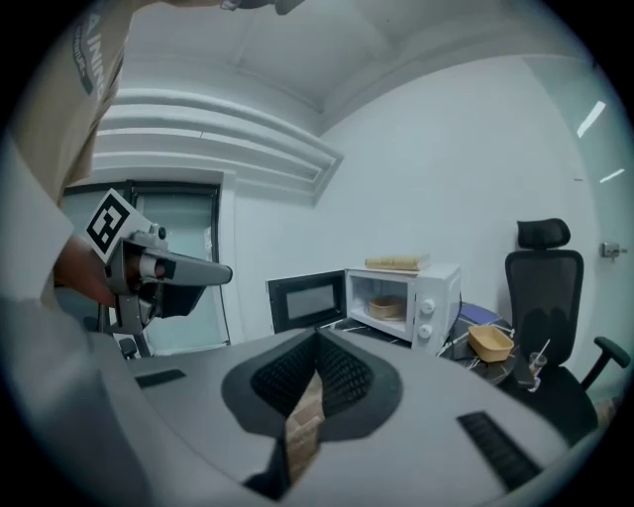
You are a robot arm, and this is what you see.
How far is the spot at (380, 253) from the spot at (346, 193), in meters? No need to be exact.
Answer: Close to 0.7 meters.
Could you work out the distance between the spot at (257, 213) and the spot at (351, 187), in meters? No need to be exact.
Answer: About 0.9 meters apart.
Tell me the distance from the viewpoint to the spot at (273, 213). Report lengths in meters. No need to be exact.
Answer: 1.4 meters or so.
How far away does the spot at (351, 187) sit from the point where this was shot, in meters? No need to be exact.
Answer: Its depth is about 1.3 meters.
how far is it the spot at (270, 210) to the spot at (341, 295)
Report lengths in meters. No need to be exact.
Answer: About 1.1 meters.
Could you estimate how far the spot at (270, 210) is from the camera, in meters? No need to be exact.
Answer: It's about 1.4 meters away.
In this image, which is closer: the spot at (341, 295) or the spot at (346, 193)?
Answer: It looks like the spot at (341, 295) is nearer.
